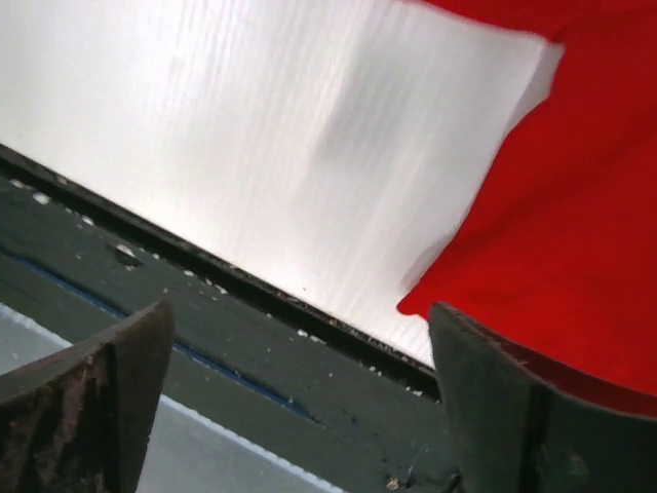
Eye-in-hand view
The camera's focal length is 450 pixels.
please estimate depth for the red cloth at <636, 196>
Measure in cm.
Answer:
18 centimeters
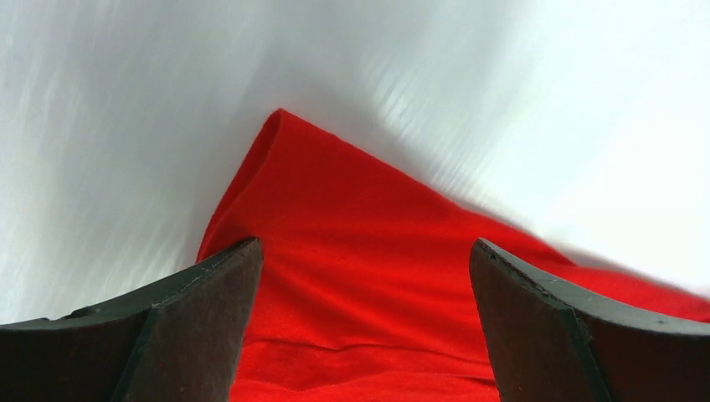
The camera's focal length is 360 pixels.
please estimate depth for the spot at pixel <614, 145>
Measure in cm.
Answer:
19 centimeters
